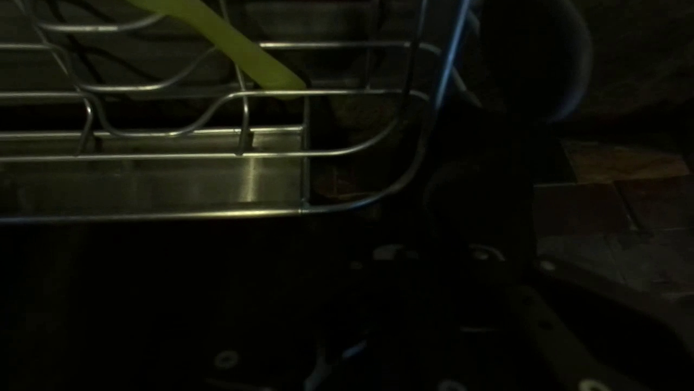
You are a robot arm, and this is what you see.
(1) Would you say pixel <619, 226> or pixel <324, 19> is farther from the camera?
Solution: Pixel <619, 226> is the farther one.
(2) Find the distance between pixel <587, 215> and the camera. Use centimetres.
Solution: Somewhere near 30.7 cm.
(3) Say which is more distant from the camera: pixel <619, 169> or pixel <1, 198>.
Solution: Probably pixel <619, 169>.
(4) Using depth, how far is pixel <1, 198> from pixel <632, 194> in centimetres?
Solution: I'd say 42.3 cm.
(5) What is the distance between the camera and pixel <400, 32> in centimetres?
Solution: Looks like 22.0 cm.
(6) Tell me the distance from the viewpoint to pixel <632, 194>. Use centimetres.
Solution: Roughly 31.7 cm from the viewpoint.
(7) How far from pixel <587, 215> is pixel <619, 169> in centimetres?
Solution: Somewhere around 5.9 cm.
